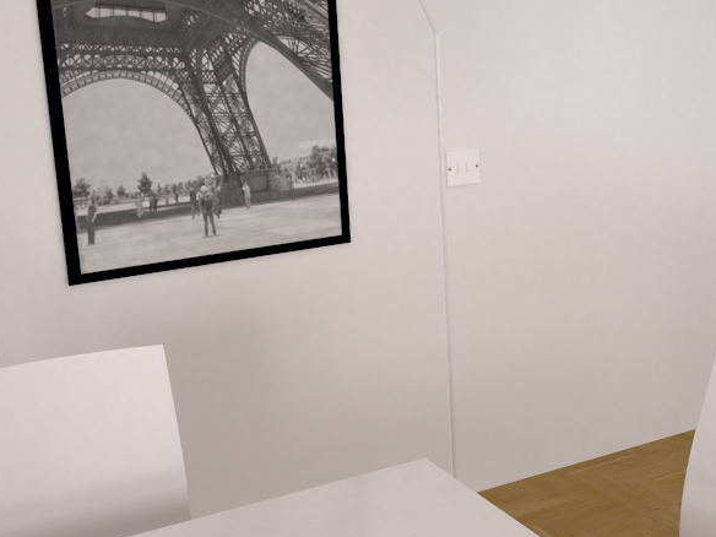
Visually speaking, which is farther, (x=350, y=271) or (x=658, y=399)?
(x=658, y=399)

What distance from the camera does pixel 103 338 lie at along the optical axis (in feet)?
9.45

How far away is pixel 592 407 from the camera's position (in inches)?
143

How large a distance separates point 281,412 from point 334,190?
0.65 m

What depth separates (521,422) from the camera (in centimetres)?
352

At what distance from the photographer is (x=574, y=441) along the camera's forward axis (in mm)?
3631

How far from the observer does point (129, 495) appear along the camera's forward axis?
6.62ft

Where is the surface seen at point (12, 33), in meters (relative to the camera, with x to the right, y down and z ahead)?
(-0.82, -0.56, 2.64)

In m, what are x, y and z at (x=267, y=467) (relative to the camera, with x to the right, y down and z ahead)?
(-0.26, 0.57, 3.15)

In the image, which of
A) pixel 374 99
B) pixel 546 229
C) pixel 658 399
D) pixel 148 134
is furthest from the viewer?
pixel 658 399

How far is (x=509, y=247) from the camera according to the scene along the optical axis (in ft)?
11.1

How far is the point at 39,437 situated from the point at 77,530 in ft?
0.59

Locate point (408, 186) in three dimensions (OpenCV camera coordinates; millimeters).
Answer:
(150, -240, 3180)

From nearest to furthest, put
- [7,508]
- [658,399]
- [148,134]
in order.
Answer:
[7,508], [148,134], [658,399]

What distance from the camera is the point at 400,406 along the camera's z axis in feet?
10.9

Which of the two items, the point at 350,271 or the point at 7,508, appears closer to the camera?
the point at 7,508

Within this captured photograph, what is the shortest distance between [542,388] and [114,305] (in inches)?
56.1

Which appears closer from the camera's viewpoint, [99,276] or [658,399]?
[99,276]

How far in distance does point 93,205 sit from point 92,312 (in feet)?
0.92

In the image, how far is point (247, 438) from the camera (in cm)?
311

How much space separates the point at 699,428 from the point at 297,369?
1.50 meters

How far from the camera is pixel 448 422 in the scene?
11.1 feet

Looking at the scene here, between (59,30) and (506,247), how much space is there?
147cm
